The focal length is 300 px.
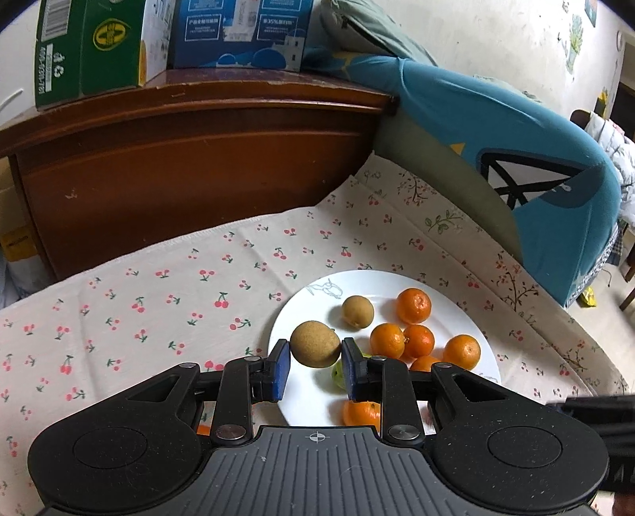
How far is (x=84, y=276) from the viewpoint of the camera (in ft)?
0.76

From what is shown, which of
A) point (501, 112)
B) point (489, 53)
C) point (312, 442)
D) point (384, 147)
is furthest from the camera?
point (489, 53)

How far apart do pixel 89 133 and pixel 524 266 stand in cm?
44.7

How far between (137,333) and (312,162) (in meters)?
0.28

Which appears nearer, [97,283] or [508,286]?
[97,283]

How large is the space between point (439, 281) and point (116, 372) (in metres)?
0.33

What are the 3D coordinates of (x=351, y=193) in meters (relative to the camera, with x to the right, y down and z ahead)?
(0.044, -0.107, 0.385)

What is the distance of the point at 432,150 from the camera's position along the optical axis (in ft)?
1.03

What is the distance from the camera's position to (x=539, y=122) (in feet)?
0.64

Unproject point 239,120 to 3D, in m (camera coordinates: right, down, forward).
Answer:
(-0.084, -0.164, 0.277)

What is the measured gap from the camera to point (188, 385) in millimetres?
82

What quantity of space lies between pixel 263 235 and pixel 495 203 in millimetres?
255

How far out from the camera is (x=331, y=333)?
0.15 m

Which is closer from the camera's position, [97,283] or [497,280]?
[97,283]

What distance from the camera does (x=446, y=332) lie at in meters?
0.27

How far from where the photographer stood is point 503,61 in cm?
79.7

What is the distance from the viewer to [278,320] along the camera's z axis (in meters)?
0.23

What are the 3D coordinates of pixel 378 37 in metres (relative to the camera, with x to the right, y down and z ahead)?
(0.092, -0.361, 0.338)

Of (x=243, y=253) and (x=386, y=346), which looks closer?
(x=386, y=346)

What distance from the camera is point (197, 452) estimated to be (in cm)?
5.0

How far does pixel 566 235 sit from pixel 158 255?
40.1cm

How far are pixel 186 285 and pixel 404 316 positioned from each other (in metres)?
0.20

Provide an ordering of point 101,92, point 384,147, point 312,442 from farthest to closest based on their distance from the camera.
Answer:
point 384,147 > point 101,92 > point 312,442
